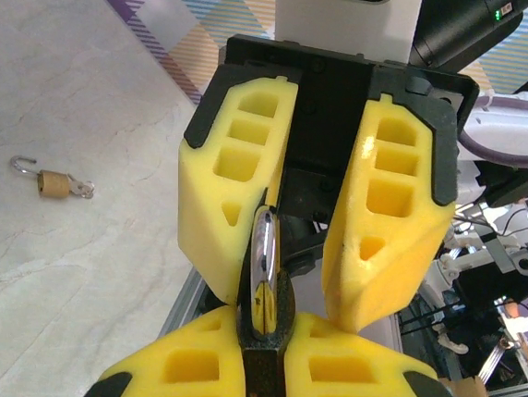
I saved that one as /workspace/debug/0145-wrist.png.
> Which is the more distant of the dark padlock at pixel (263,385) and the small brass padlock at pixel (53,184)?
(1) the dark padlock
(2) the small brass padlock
2
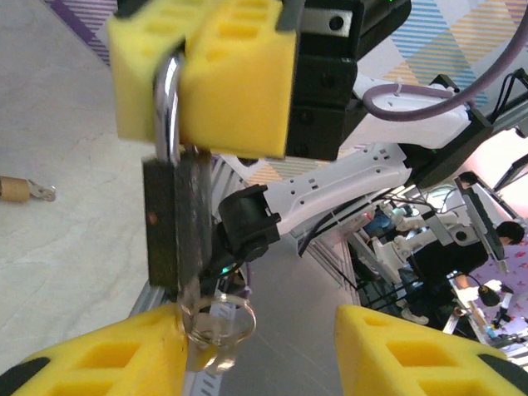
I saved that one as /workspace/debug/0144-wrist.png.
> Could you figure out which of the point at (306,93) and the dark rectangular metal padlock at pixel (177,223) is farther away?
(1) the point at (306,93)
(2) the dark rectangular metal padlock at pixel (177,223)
1
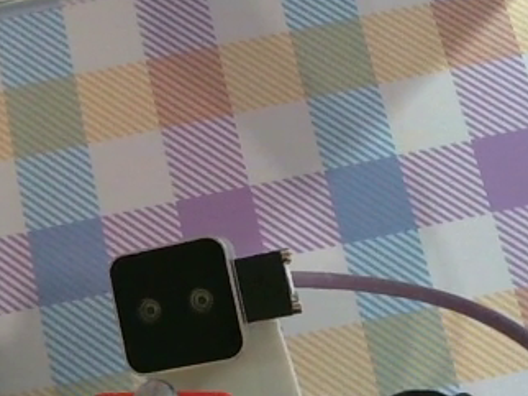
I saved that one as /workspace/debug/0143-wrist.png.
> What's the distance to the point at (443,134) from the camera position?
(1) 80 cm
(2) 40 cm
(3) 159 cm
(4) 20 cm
1
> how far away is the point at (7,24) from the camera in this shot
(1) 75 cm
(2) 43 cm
1
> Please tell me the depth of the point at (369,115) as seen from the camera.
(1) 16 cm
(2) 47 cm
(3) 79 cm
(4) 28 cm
3
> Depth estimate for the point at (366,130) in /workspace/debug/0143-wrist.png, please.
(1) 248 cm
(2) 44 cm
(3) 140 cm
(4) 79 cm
4
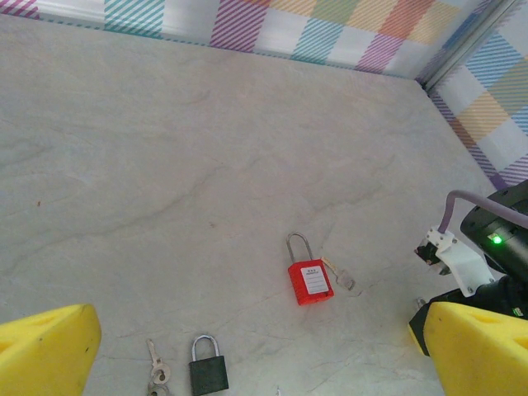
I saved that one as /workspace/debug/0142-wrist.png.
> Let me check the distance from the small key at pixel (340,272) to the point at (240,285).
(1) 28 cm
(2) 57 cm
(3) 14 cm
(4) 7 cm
3
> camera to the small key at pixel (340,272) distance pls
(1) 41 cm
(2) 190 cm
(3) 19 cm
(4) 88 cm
1
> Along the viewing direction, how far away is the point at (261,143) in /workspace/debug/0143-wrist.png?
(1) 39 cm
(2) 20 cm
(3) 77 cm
3
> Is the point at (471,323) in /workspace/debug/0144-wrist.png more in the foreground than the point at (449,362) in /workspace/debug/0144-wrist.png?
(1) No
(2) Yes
1
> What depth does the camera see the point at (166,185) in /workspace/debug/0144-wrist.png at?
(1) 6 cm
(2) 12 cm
1
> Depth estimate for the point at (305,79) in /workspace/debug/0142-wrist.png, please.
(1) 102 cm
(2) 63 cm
2
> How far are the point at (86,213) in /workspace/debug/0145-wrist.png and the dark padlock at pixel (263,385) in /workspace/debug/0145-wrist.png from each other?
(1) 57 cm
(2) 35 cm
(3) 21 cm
2
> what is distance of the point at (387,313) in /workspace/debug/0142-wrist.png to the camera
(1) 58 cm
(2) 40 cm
2
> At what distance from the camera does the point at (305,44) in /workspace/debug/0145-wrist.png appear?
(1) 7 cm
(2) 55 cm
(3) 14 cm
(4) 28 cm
3
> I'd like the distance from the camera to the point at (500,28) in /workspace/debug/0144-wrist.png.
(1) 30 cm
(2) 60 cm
2
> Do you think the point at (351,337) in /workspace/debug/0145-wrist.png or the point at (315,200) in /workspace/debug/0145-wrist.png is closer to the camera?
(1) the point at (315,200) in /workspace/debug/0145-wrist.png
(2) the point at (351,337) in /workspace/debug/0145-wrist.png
2
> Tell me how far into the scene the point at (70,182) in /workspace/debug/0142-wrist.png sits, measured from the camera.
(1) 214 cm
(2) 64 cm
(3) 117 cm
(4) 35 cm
4
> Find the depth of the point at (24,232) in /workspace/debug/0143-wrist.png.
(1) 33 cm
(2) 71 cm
2
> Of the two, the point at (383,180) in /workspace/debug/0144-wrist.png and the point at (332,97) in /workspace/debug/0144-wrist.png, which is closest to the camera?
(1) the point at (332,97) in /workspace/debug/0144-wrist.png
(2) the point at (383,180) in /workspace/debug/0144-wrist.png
1
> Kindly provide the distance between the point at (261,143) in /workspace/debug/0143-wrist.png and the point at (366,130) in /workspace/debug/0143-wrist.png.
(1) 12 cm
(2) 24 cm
1
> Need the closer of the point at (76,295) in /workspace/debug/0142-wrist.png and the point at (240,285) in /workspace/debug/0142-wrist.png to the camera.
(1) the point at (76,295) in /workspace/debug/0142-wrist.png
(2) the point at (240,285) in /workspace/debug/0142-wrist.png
1
